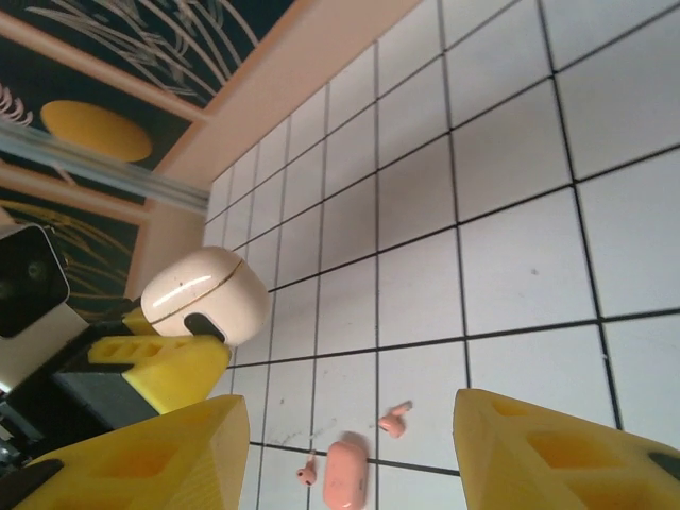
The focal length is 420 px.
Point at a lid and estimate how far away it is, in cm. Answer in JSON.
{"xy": [192, 276], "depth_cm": 16.7}
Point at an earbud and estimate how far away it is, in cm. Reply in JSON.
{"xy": [393, 424], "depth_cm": 36.1}
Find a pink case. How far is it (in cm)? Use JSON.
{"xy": [345, 475], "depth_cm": 37.4}
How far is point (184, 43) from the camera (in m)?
0.566
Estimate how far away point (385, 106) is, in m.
0.496
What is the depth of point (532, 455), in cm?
6.2
